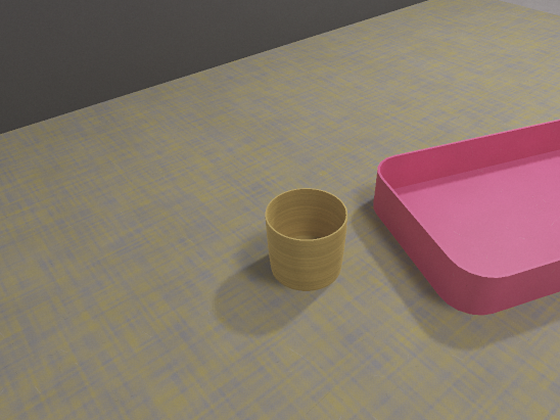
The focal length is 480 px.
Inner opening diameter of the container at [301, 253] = 2.8 inches
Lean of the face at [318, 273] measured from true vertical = 3 degrees
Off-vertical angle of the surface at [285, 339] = 90 degrees
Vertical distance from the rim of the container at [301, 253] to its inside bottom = 2.3 inches
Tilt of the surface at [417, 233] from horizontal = 90 degrees
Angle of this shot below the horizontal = 39 degrees
